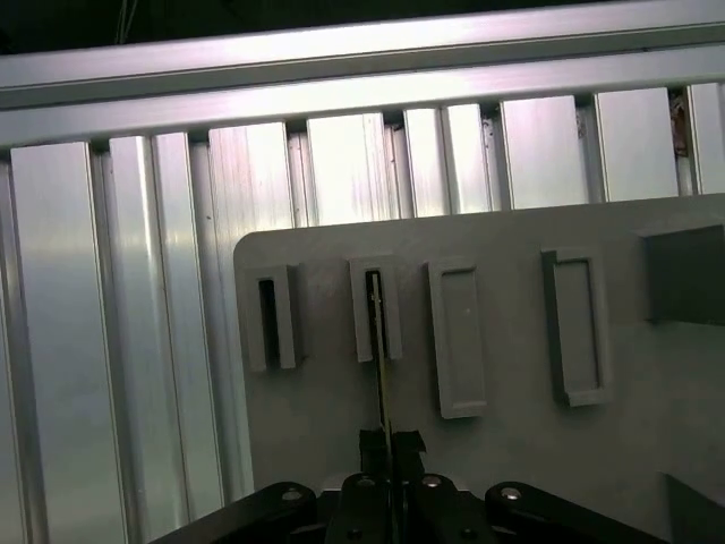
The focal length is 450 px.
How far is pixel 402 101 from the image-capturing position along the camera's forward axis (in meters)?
0.18

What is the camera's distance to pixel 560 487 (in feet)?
0.57

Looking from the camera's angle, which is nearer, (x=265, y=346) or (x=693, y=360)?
(x=265, y=346)

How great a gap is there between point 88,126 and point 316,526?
0.17 meters

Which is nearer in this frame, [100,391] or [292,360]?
[292,360]

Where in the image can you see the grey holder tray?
[510, 477]

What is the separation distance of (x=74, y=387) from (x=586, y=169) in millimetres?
227

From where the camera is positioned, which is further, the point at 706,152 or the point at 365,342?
the point at 706,152

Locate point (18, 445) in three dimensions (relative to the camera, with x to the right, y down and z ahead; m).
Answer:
(-0.138, 0.068, 0.178)

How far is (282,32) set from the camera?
18.1 cm

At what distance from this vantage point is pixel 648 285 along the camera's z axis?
0.572ft

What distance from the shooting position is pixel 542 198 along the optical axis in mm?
182

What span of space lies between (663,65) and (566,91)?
42 mm

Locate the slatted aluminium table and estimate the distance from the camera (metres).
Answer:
[114,341], 0.180 metres

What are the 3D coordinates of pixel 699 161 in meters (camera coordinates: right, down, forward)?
(0.140, -0.048, 0.184)

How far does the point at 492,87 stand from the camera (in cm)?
18.2

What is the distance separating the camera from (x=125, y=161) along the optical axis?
0.18m

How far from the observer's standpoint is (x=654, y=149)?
0.601 ft
